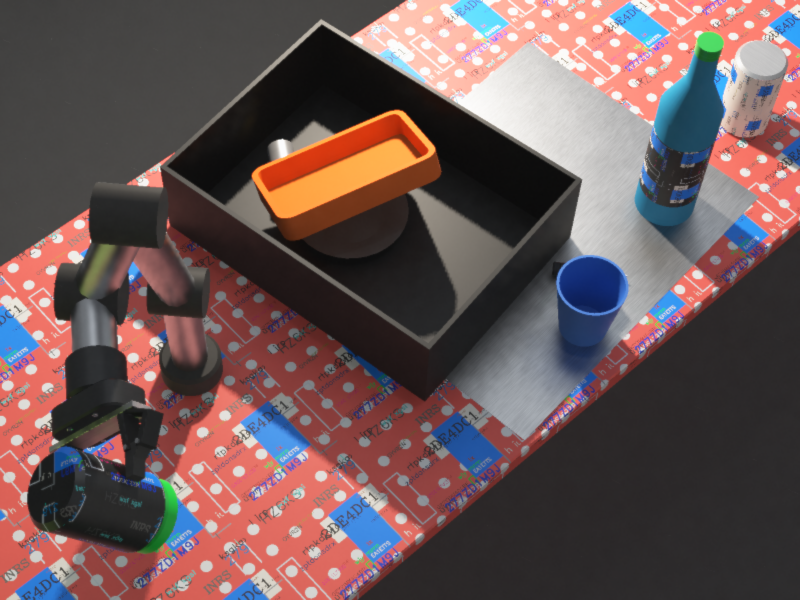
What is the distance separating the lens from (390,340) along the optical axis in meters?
1.767

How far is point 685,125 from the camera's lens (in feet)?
5.919

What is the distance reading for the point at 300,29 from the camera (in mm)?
3009

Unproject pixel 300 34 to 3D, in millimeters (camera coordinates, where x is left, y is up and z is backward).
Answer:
(191, 510, -3002)

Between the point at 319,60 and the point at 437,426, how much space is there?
20.71 inches

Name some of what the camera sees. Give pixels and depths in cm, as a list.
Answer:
- tray (346,174): 190.1 cm
- can (753,88): 196.0 cm

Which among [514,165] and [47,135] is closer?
[514,165]

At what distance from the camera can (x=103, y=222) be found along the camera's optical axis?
4.458ft

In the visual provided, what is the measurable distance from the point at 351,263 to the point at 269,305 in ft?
0.378

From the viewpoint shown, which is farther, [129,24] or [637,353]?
[129,24]

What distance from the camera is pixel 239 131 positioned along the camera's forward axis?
1948mm

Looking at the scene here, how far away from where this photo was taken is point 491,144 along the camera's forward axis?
6.276 ft

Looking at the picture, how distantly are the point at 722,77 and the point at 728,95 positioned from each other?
102 millimetres

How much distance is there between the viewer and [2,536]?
171.8cm

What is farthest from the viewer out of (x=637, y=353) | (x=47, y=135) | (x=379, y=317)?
(x=47, y=135)

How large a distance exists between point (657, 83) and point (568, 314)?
1.452 feet

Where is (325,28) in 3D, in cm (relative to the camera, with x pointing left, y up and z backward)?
(9.4, 34.3, -197.3)

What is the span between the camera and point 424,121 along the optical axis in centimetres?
197.4
